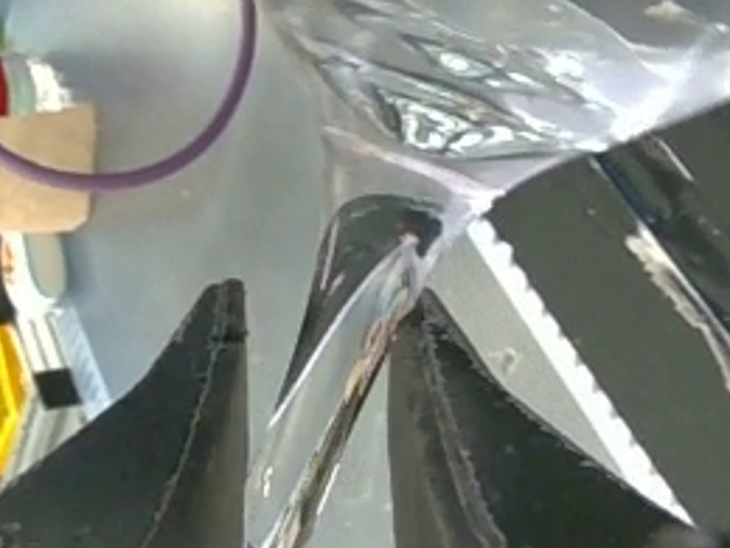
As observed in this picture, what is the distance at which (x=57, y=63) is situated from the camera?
780 millimetres

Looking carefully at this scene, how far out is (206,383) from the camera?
0.107 meters

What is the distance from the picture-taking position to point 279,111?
1.811 feet

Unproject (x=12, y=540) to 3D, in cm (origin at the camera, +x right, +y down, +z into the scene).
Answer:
(-2.1, 1.6, 7.4)

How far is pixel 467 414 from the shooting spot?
0.329ft

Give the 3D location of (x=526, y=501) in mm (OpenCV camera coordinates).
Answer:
(11, 15, 83)

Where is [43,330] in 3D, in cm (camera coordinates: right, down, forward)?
(-22.5, 3.8, 84.8)

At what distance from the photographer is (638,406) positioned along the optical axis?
385mm

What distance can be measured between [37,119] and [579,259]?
0.415 meters

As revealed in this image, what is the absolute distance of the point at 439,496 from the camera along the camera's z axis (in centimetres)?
8.6

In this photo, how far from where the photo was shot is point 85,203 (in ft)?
2.460

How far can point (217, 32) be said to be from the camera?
59.3cm

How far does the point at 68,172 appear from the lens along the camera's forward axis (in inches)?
27.52

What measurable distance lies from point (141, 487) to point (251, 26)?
0.494m
